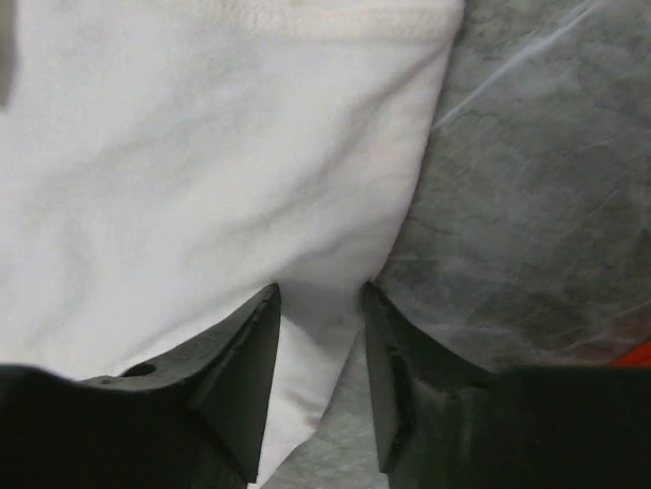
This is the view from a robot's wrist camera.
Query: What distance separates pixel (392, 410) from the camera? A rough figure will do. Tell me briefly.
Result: About 74 millimetres.
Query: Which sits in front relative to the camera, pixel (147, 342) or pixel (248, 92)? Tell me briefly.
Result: Pixel (248, 92).
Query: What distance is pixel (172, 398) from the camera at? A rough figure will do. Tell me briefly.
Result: Approximately 56 millimetres.
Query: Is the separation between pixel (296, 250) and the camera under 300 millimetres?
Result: yep
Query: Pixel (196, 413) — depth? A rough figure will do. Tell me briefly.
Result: Depth: 64 millimetres.
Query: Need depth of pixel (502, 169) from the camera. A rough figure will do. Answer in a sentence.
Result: It's 123 millimetres away.
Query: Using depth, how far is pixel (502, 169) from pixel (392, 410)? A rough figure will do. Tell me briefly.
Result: Just about 82 millimetres.
